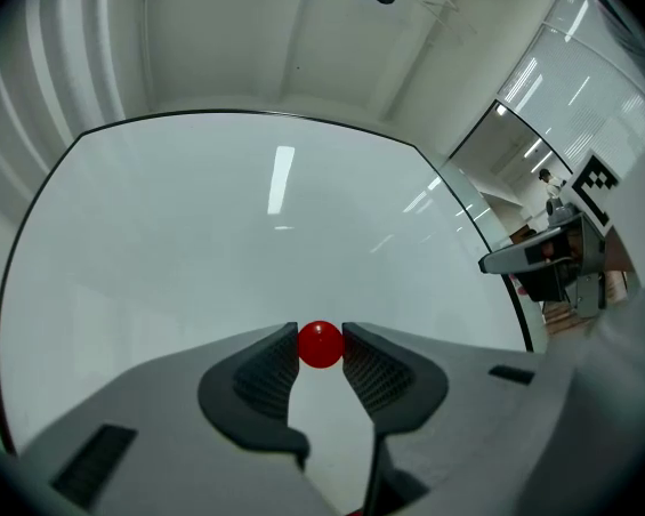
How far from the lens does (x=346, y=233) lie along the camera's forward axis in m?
0.267

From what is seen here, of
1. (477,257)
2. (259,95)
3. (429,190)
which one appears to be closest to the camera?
(477,257)

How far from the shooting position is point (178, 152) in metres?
0.232

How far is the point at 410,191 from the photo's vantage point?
1.301 feet

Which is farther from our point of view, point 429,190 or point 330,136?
point 429,190

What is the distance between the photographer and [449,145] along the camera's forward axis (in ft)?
5.177

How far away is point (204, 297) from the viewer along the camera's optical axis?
169mm

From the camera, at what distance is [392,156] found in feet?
1.522

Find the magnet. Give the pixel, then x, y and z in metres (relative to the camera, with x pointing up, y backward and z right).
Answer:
(322, 344), at (-0.055, -0.106, 0.000)

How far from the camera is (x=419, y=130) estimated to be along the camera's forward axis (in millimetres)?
1859

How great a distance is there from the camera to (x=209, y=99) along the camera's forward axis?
115.9 centimetres

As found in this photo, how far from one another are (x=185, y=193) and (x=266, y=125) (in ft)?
0.908

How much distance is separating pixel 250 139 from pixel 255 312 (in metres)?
0.339

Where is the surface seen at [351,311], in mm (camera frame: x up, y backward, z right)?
(-68, -215, 36)

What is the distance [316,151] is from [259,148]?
0.417ft

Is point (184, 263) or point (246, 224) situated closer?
point (184, 263)

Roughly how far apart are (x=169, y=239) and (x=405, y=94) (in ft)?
10.915

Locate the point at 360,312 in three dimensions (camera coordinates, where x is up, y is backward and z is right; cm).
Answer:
(-7.1, -21.8, 4.8)
